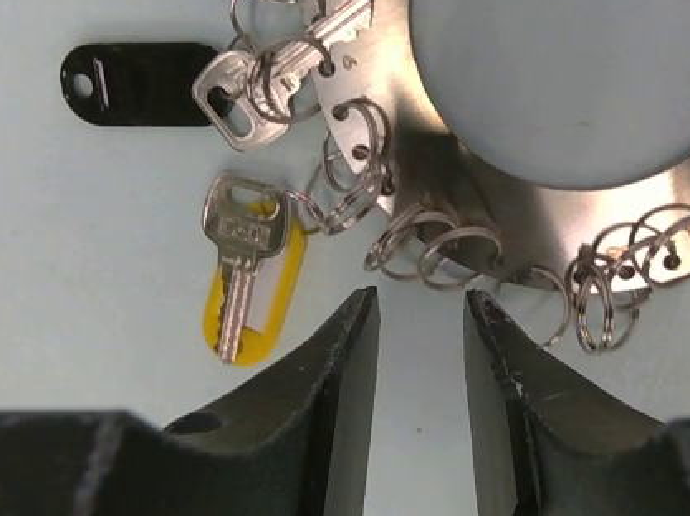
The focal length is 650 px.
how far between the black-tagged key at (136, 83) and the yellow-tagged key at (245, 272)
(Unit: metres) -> ~0.057 m
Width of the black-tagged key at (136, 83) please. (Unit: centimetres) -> ~2.1 cm
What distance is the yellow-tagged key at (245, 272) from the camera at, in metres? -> ~0.177 m
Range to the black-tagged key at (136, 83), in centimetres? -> ~16.9 cm
